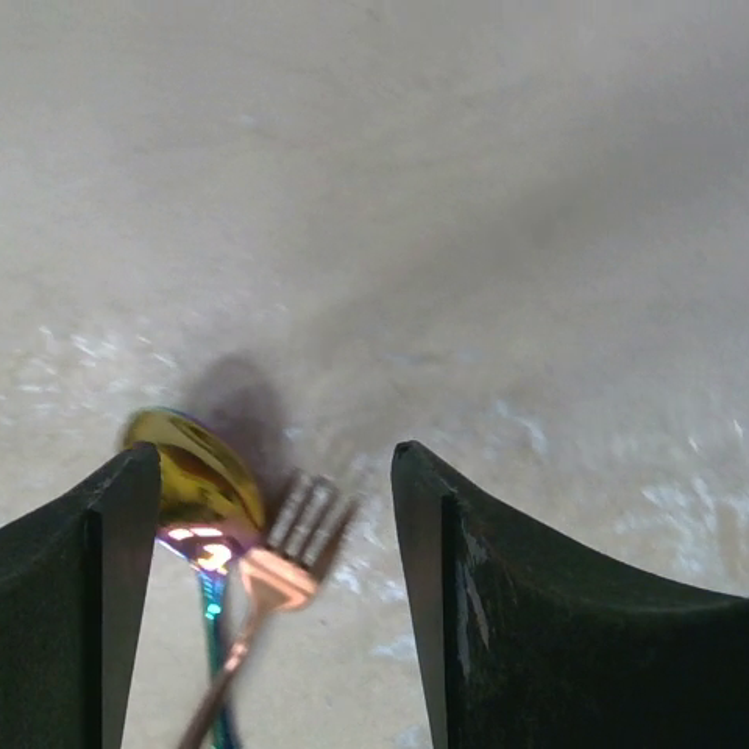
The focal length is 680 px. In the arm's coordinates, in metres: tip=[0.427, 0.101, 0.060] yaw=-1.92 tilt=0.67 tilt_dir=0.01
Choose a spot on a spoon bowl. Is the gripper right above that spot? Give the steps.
Spoon bowl: at (194, 478)
Where the gripper would land: (322, 394)
Offset right in the picture ≈ -0.031 m
Offset up in the picture ≈ -0.020 m
Picture right, in the arm's axes = (cos(yaw), sin(yaw)) = (cos(-1.92), sin(-1.92)) = (-0.342, -0.940)
Picture up, in the arm's axes = (-sin(yaw), cos(yaw)) = (0.940, -0.342)
Move = offset right * picture right + offset up * picture up = -0.031 * (-0.342, -0.940) + (-0.020) * (0.940, -0.342) = (-0.008, 0.036) m
Target = tip + move = (0.427, 0.101) + (-0.008, 0.036) = (0.419, 0.137) m
Distance to move = sqrt((-0.008)^2 + 0.036^2) = 0.037 m
Lined up (within 0.02 m)? 0.037 >= 0.02, so no
